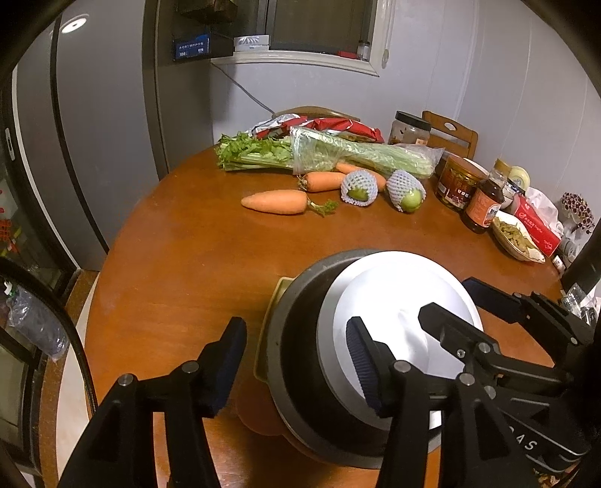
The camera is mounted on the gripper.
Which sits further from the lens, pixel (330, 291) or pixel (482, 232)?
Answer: pixel (482, 232)
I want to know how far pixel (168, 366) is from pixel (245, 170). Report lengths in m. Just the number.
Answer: 0.35
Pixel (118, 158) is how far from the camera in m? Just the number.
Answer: 0.57
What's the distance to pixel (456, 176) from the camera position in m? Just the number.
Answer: 0.35
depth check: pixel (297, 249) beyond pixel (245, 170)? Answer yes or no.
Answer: no
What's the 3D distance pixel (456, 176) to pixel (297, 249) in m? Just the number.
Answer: 0.36
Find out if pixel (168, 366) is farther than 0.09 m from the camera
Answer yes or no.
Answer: yes
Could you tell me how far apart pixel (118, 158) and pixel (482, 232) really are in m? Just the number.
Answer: 1.07
